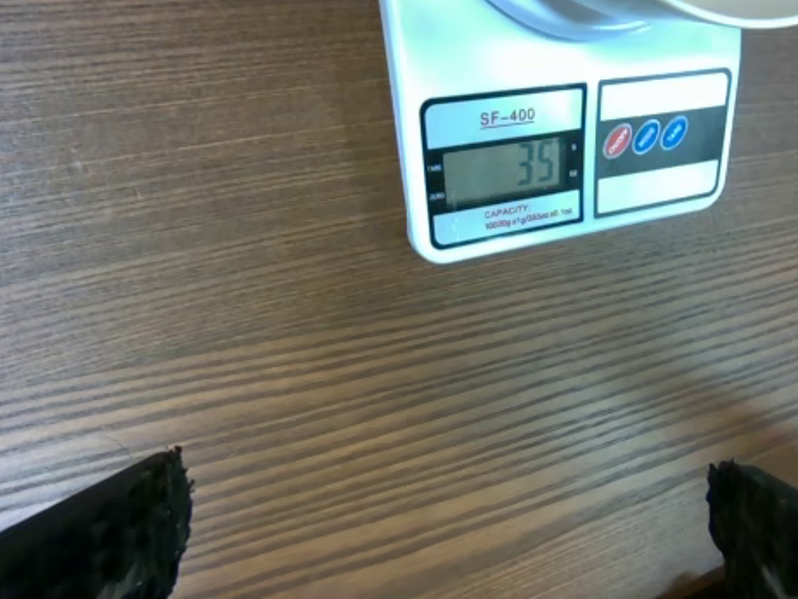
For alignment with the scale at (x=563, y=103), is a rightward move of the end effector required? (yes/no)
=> Yes.
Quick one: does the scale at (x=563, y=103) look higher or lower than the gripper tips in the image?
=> The scale at (x=563, y=103) is higher in the image.
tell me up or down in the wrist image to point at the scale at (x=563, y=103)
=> The answer is up.
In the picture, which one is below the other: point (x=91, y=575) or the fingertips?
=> Point (x=91, y=575) appears below the fingertips in the picture.
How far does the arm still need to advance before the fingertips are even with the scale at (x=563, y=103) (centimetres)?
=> Something like 15.2 centimeters.
